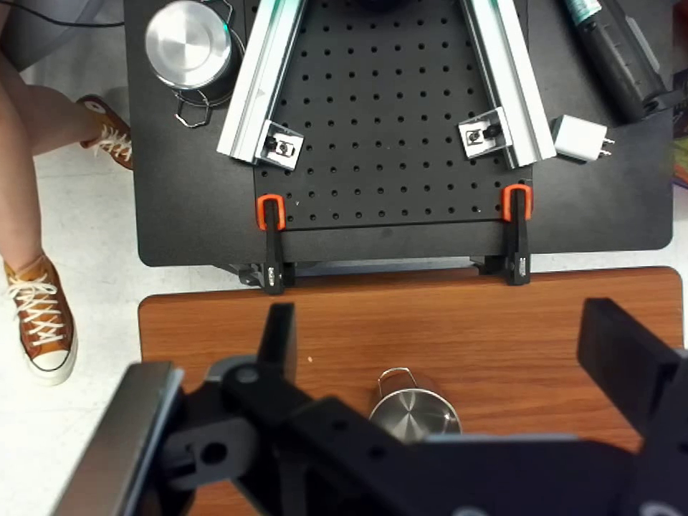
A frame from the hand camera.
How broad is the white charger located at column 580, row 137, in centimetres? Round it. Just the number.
6
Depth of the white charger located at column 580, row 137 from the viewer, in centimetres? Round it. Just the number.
56
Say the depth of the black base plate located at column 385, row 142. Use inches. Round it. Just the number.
23
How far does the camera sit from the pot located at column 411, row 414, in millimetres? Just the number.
573
